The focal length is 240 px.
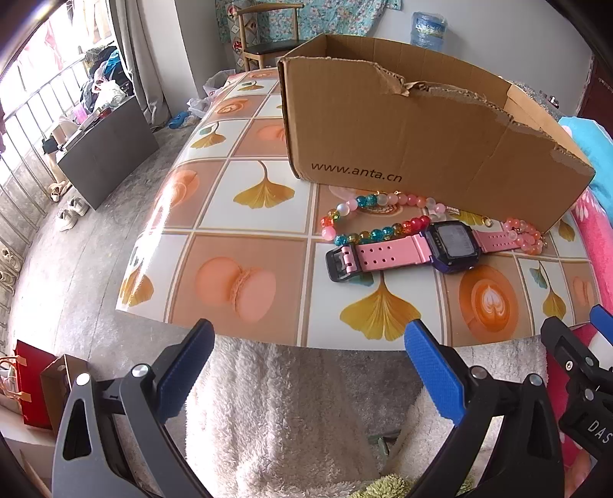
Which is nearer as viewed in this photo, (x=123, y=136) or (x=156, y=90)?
(x=123, y=136)

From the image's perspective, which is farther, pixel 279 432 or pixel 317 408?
pixel 317 408

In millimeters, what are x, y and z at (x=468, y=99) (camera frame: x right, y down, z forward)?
(105, -103, 100)

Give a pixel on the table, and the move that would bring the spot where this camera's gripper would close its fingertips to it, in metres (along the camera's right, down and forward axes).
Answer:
[238,245], offset (-0.053, -0.045, 0.045)

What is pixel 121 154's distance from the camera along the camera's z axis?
0.900m

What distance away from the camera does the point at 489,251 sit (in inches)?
6.29

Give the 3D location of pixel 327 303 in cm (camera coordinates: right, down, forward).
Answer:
(1.3, 2.9, 15.2)

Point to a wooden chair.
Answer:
(267, 36)

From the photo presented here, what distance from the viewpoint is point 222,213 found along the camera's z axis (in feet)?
0.630

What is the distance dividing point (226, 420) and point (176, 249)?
0.497ft

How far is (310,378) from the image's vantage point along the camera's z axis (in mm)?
192

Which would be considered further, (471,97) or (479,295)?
(479,295)

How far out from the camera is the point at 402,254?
0.157 metres

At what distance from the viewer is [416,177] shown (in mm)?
172

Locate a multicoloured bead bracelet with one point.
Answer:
(367, 220)

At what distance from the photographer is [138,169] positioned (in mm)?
1026

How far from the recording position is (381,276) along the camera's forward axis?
0.160 metres

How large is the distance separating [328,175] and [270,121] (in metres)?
0.151

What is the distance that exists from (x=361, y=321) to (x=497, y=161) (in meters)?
0.166

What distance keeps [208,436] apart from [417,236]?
0.241 m
